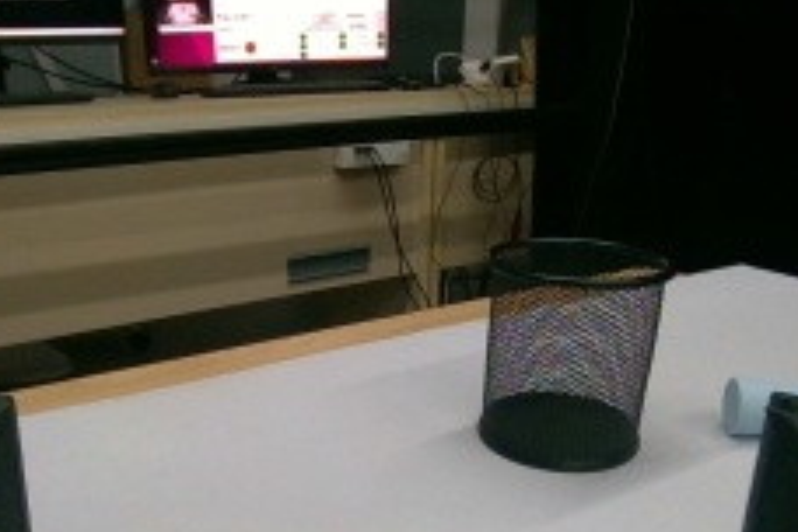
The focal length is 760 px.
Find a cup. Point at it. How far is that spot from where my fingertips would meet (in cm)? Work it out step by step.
Where the fingertips would meet: at (367, 427), depth ≈ 11.4 cm
Cup: at (572, 355), depth ≈ 35.2 cm
Ahead = object depth - fingertip depth = 35.2 - 11.4 = 23.8 cm
Right of the fingertips ≈ 11.5 cm
Down from the fingertips ≈ -1.8 cm
Distance = sqrt(ahead^2 + right^2 + down^2) = sqrt(23.8^2 + 11.5^2 + (-1.8)^2) = 26.5 cm
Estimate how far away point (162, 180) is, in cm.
147.1
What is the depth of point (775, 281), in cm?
66.8
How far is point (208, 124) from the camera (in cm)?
139.9
